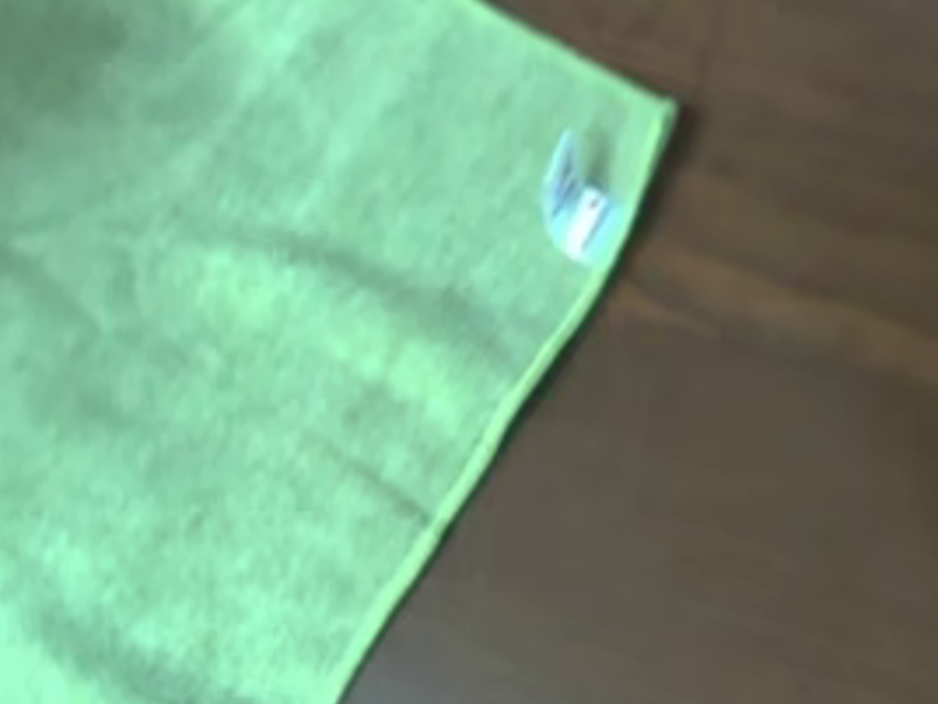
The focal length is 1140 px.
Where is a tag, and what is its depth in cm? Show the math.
Location: (572, 201)
Endpoints: (577, 134), (577, 260)
Size in pixels = 260 - 134 = 126 px
True size ~ 4.1 cm
Distance = focal length * true size / size in pixels = 1140 * 4.1 / 126 = 37.1 cm
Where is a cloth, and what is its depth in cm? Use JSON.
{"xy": [99, 299], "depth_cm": 36.1}
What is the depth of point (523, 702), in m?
0.322
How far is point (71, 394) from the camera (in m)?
0.355
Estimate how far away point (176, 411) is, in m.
0.350
